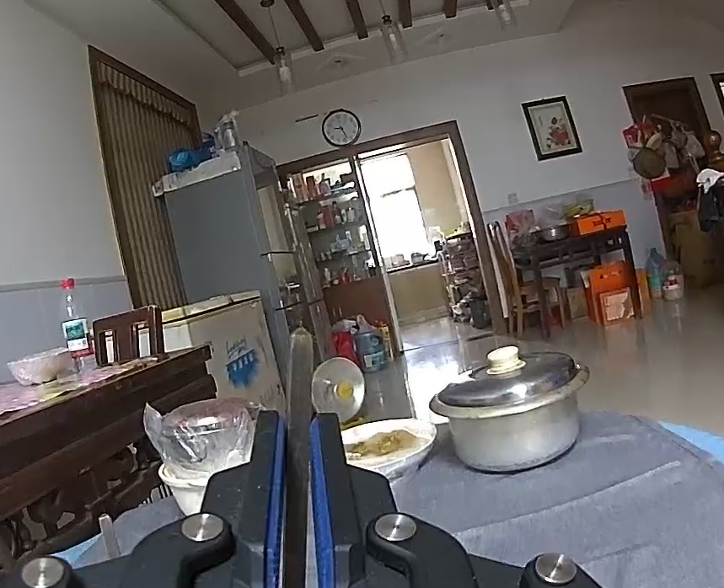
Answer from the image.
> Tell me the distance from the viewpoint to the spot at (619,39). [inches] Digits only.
172.7
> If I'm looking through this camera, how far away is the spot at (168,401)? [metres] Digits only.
0.945
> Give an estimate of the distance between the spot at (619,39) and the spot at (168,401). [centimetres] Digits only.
539.7
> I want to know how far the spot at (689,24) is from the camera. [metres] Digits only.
4.230
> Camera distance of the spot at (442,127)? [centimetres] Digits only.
474.6
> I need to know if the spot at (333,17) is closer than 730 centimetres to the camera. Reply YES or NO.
YES
